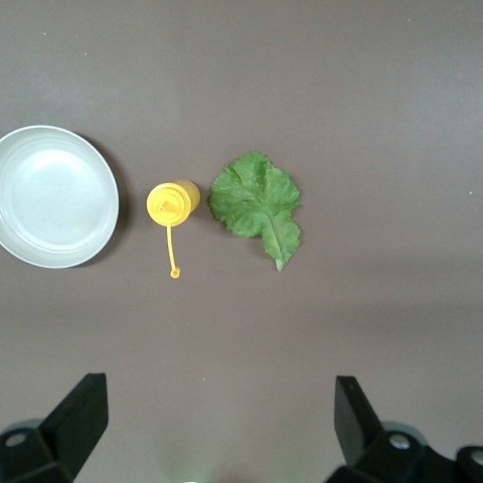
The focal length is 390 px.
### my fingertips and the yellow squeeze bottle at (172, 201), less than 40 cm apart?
yep

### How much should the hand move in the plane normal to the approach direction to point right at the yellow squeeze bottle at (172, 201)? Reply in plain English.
In the gripper frame, pointing the fingers straight at the yellow squeeze bottle at (172, 201) calls for a shift of 6.8 cm left and 7.4 cm up.

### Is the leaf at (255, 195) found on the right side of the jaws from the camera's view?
yep

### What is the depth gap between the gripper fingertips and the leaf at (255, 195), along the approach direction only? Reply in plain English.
The along-axis distance from the fingertips to the leaf at (255, 195) works out to 39.3 cm.

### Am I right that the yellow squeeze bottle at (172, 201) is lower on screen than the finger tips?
Nope.

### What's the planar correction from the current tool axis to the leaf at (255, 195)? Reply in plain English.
The alignment correction needed for the leaf at (255, 195) in the gripper's own frame is 2.2 cm right and 8.1 cm up.

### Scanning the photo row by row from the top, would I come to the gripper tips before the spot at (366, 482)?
Yep.

